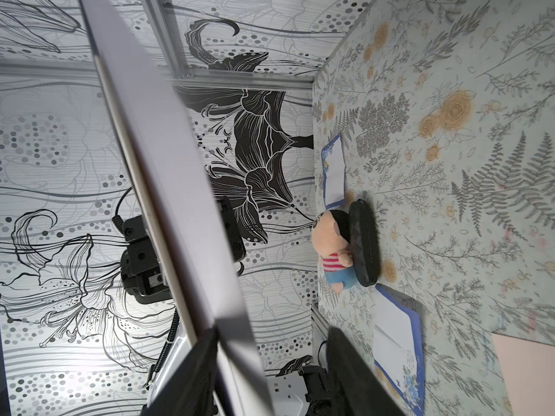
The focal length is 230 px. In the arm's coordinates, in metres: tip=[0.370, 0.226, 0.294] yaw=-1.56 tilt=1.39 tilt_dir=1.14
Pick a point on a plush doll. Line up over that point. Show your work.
Plush doll: pixel (329, 236)
Spot straight below the gripper: (273, 340)
Offset right in the picture ≈ -0.392 m (measured in the arm's xy plane; from this camera angle, the point appears right of the landing spot)
Offset up in the picture ≈ -0.020 m (measured in the arm's xy plane; from this camera angle, the point appears above the landing spot)
Picture right, in the arm's axes = (cos(yaw), sin(yaw)) = (cos(-1.56), sin(-1.56)) = (0.011, -1.000)
Picture up, in the arm's axes = (-sin(yaw), cos(yaw)) = (1.000, 0.011)
Move = offset right × picture right + offset up × picture up = -0.392 × (0.011, -1.000) + (-0.020) × (1.000, 0.011) = (-0.024, 0.392) m
Goal = tip + move = (0.370, 0.226) + (-0.024, 0.392) = (0.346, 0.618) m
Distance to move = √((-0.024)² + 0.392²) = 0.393 m
Lined up before moving (within 0.02 m)? 0.393 ≥ 0.02, so no
